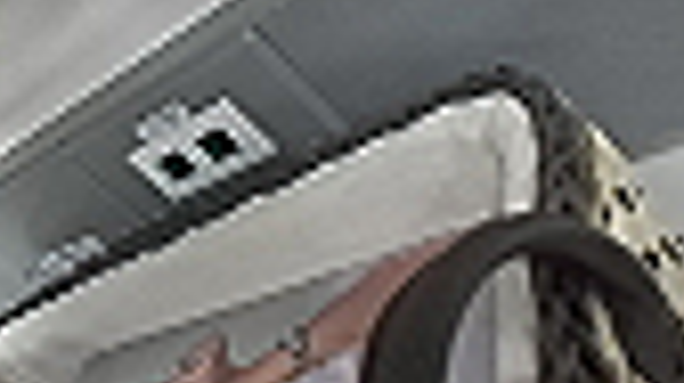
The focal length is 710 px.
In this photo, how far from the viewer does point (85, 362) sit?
0.394m

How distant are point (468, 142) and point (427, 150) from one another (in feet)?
0.046

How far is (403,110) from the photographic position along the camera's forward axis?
25.0cm

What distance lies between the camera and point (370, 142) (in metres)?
0.249

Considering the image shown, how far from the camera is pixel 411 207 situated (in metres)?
0.260

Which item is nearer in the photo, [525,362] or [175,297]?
[525,362]

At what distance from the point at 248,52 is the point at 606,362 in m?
0.162

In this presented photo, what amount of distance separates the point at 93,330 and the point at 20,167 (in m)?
0.095

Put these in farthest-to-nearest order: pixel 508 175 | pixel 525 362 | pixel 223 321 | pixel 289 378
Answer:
pixel 223 321 > pixel 289 378 > pixel 508 175 > pixel 525 362

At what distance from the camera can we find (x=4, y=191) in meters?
0.366

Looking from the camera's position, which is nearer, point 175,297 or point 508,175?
point 508,175

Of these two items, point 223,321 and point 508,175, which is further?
point 223,321

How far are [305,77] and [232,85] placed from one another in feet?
0.101

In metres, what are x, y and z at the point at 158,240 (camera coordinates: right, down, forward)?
(-0.086, 0.023, 0.327)

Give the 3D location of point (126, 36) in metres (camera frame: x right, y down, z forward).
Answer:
(-0.104, -0.075, 0.330)

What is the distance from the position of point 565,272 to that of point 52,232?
0.300 meters

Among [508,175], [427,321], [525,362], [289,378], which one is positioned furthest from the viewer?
[289,378]

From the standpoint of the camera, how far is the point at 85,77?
0.355m

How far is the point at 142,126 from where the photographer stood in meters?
0.303

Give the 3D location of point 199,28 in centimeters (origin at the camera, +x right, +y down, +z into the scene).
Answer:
(-6.2, -7.0, 29.8)

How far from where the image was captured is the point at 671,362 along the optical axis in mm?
175

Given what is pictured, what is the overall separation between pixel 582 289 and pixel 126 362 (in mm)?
266

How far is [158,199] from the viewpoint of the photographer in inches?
13.27
